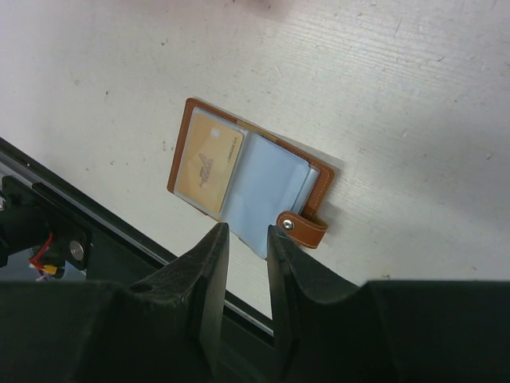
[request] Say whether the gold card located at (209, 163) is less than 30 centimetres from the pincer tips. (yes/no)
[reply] Yes.
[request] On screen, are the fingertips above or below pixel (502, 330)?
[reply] Above.
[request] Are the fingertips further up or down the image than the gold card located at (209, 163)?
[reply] Down.
